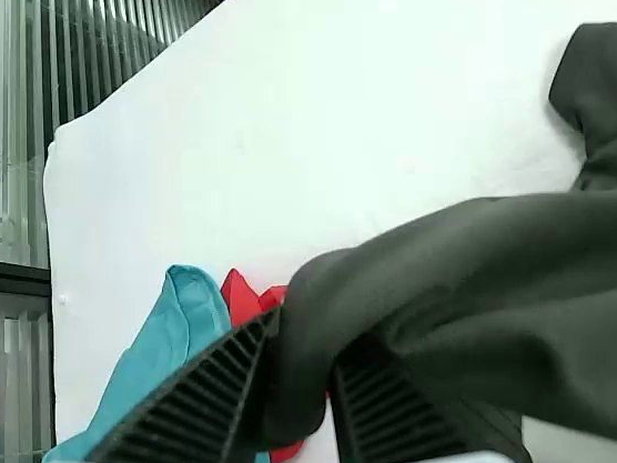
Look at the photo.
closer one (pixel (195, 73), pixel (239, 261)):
Pixel (239, 261).
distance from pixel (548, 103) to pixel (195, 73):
34.7cm.
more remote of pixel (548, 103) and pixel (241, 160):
Pixel (241, 160).
